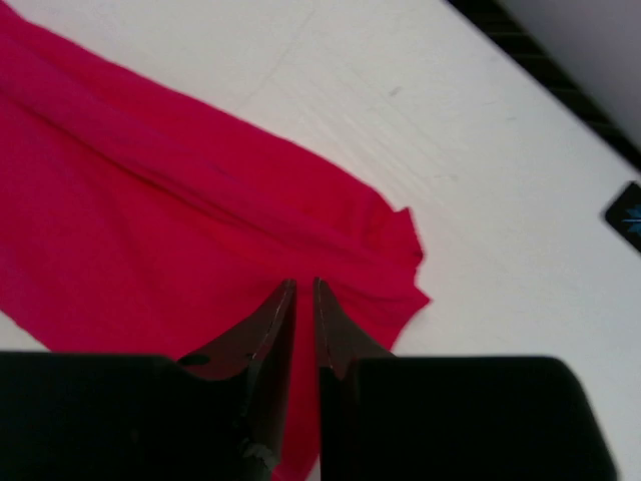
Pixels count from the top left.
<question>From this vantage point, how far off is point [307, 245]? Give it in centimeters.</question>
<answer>20.5 cm</answer>
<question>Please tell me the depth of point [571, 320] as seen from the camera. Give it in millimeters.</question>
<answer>227 mm</answer>
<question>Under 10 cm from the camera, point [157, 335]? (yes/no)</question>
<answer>no</answer>
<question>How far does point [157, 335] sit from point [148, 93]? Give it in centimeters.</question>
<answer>13.7 cm</answer>
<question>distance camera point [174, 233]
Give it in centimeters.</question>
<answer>21.0 cm</answer>
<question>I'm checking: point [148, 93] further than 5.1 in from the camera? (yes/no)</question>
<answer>yes</answer>
